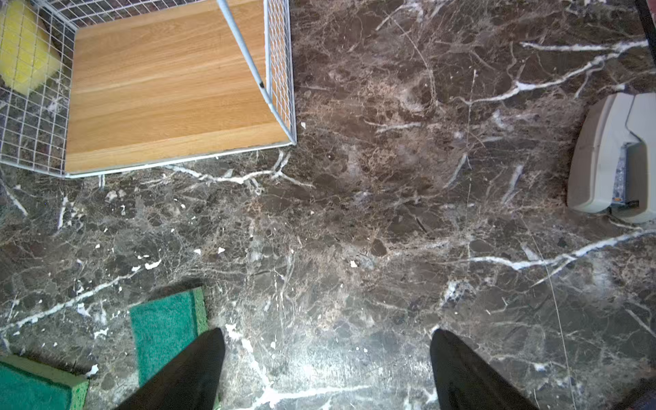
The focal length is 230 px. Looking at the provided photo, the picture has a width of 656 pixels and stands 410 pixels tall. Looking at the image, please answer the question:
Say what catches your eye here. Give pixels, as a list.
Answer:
- pale stapler [611, 160]

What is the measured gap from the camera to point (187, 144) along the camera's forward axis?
0.888 feet

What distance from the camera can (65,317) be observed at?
276mm

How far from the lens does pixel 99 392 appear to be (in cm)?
25.9

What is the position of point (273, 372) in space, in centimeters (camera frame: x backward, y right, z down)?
(-24.0, -5.3, 15.7)

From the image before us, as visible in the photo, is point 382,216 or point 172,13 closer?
point 382,216

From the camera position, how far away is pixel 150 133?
0.915ft

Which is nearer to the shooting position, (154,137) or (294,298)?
(294,298)

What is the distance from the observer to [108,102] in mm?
292

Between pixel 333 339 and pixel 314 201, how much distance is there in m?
0.136

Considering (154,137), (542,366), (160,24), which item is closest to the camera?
(542,366)

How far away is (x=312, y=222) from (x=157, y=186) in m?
0.200

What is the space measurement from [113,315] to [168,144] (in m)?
0.199

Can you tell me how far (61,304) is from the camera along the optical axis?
0.279 metres

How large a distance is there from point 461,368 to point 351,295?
170 mm

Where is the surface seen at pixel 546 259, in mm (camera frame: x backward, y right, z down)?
(-222, 214, 44)

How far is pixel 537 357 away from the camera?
0.213m

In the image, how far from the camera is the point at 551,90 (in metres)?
0.241
